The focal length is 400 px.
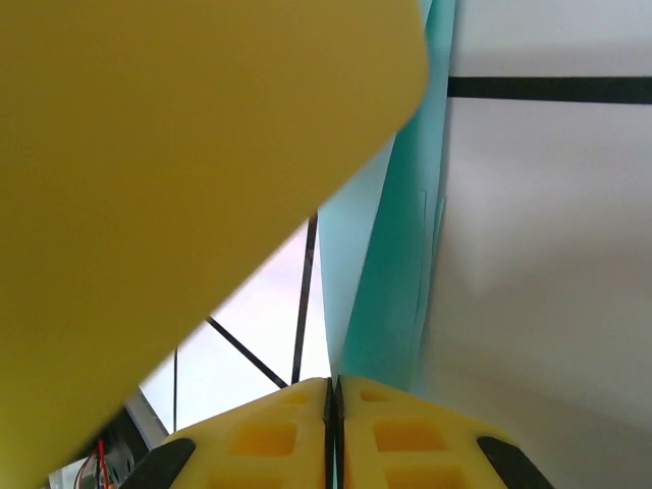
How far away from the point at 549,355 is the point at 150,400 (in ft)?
0.862

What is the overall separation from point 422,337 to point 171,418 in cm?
20.0

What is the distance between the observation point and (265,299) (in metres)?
0.146

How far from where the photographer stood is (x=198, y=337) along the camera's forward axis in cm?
19.5

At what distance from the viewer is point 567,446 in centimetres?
7.4

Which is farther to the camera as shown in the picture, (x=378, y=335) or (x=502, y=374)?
(x=378, y=335)

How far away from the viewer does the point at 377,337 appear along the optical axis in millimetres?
104

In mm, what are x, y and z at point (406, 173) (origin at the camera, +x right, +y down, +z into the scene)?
(18, -17, 91)

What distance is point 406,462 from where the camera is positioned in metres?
0.058

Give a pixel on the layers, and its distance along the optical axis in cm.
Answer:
[392, 265], 9.8 cm

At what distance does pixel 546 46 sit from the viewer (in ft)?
0.228

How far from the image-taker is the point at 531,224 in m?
0.075

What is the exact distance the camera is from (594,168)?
66 mm

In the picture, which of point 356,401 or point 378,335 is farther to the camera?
point 378,335

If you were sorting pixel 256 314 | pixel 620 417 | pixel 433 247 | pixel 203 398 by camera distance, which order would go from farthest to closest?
pixel 203 398, pixel 256 314, pixel 433 247, pixel 620 417

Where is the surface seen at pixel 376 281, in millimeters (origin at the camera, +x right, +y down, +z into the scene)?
(13, 8, 102)
